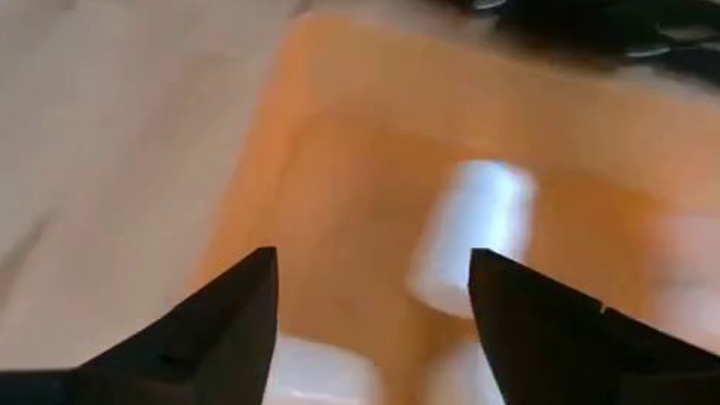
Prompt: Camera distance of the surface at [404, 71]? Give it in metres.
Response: 0.265m.

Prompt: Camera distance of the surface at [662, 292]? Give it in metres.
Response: 0.246m.

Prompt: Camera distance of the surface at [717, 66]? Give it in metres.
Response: 0.306m.

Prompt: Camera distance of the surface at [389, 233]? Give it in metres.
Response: 0.241m.

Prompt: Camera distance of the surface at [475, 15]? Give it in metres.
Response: 0.313m.

